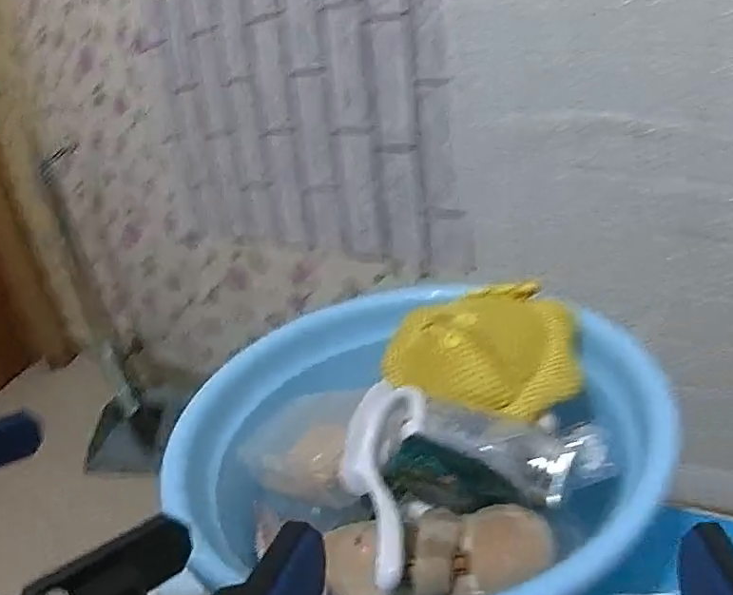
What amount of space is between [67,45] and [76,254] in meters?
0.501

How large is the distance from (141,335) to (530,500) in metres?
1.543

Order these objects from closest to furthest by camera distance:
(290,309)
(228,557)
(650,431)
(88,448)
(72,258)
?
1. (650,431)
2. (228,557)
3. (290,309)
4. (72,258)
5. (88,448)

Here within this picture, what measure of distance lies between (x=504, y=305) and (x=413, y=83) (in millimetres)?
506

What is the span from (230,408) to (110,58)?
105.9 centimetres

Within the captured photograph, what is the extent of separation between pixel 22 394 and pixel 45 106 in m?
1.001

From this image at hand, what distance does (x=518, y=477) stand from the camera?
0.800 feet

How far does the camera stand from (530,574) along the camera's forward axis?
219 mm

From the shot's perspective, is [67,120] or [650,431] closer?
[650,431]

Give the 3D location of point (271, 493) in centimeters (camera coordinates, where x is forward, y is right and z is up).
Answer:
(33.7, -6.1, -11.5)

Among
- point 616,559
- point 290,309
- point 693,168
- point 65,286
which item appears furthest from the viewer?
point 65,286

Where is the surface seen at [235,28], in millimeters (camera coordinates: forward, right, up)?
(872, -233, 437)

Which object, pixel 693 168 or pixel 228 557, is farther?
pixel 693 168

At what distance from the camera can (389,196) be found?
2.821ft

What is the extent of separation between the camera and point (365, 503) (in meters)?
0.273

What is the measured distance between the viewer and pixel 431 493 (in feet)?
0.830

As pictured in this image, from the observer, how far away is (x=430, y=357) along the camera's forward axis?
1.038 feet

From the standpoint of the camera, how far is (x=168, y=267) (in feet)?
4.345

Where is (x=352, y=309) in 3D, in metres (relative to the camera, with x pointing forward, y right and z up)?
(0.398, -0.010, -0.008)

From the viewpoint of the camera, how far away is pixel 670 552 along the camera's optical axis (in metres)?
0.285

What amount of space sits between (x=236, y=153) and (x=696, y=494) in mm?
969

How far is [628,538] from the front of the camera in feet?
0.664

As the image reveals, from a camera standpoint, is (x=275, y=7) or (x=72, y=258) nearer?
(x=275, y=7)
